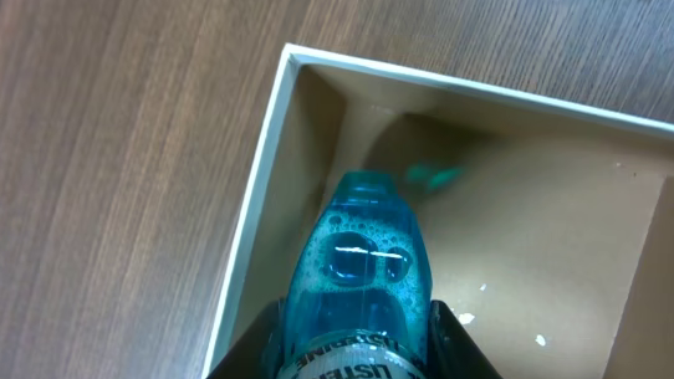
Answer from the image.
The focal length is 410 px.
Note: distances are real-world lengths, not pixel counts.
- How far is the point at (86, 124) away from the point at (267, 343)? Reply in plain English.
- Straight-line distance, the point at (86, 124) to the point at (267, 343): 282 millimetres.
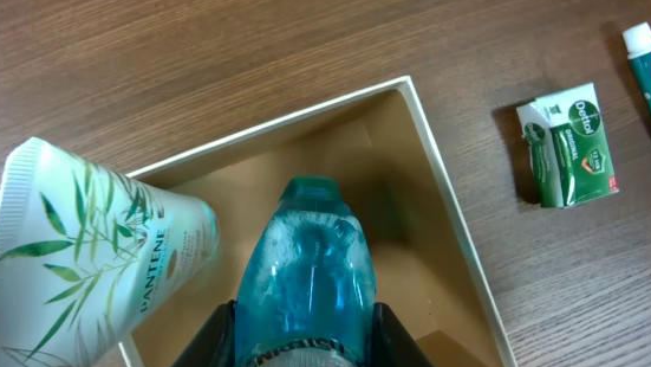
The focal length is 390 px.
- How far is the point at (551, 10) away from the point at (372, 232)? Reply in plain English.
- Straight-line distance, the point at (551, 10) to the point at (372, 232): 237 millimetres.
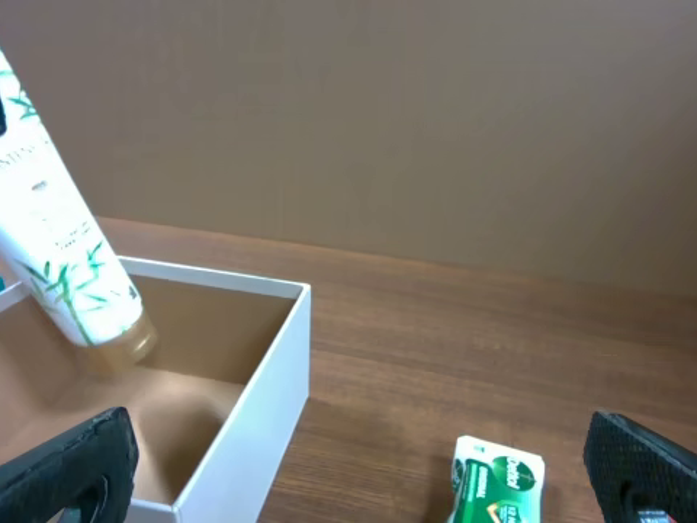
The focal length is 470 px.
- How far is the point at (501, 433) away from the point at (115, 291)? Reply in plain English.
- Straight-line distance, the point at (501, 433) to the point at (115, 291): 289 millimetres.
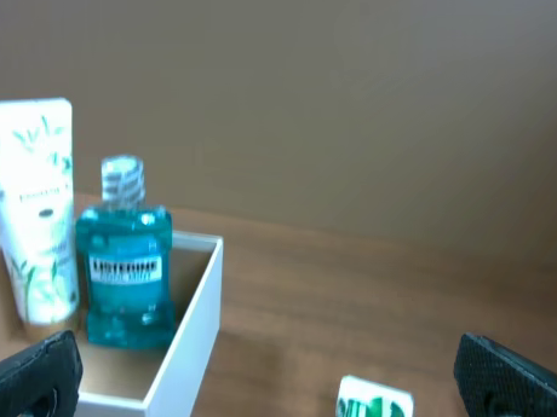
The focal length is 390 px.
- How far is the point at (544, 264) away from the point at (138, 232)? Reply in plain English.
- Straight-line distance, the point at (544, 264) to the point at (138, 232): 605 millimetres.
